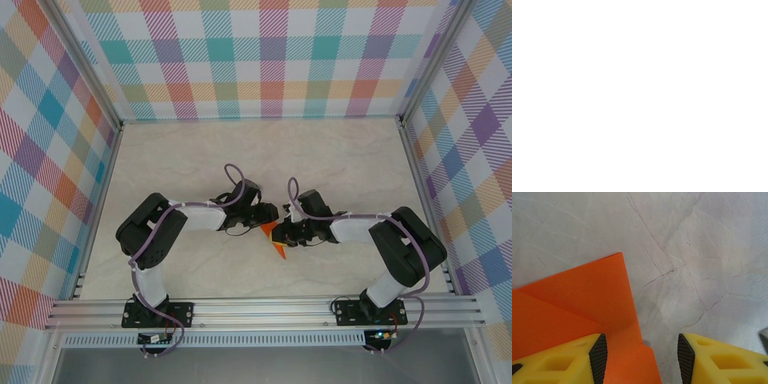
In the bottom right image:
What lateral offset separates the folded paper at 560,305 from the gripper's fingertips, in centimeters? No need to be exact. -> left by 3 cm
